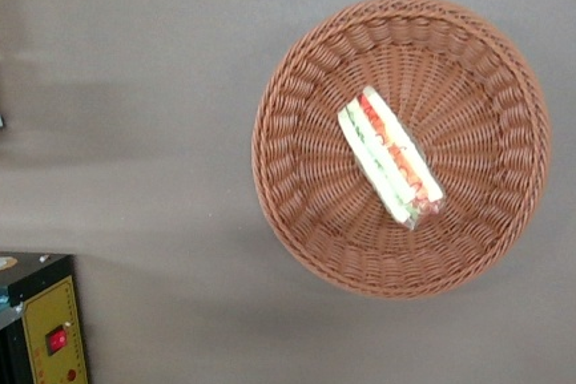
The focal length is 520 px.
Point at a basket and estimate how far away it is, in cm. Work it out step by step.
Pixel: (454, 79)
Endpoints: (253, 147), (548, 147)
Size in pixels = 548 - 253 = 295 px
True size ~ 28.9 cm
Depth = focal length * true size / size in pixels = 520 * 28.9 / 295 = 50.9 cm
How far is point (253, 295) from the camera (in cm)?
62.1
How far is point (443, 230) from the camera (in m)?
0.572
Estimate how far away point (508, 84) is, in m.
0.496
